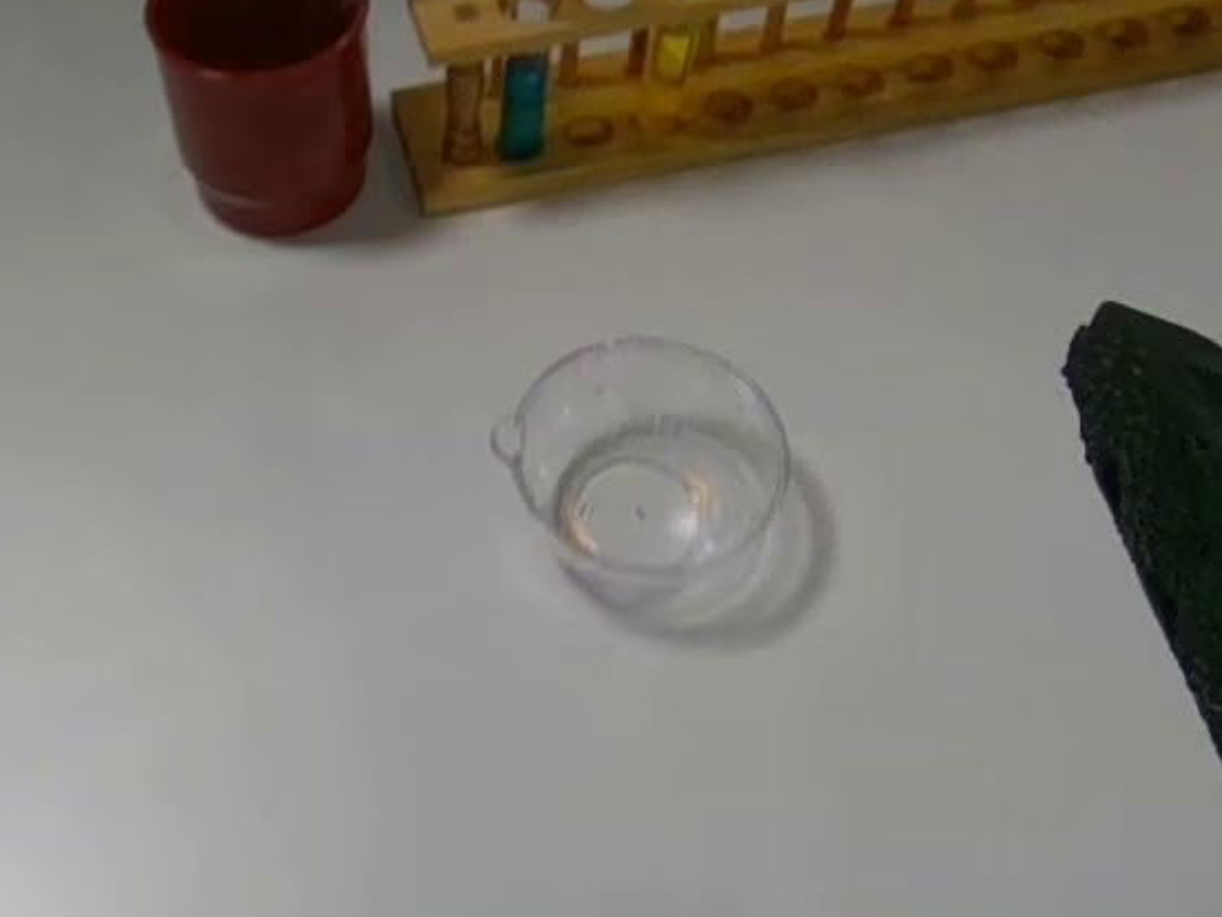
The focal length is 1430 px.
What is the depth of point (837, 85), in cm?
57.8
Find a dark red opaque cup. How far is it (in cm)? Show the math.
Pixel: (253, 12)
Opposite edges: (171, 112), (364, 59)
Apparent size = √((364 - 171)² + (112 - 59)²) = 200 px
Actual size ≈ 7.1 cm
Distance = focal length · actual size / apparent size = 1430 · 7.1 / 200 = 50.8 cm
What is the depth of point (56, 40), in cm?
63.1
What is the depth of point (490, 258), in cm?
54.7
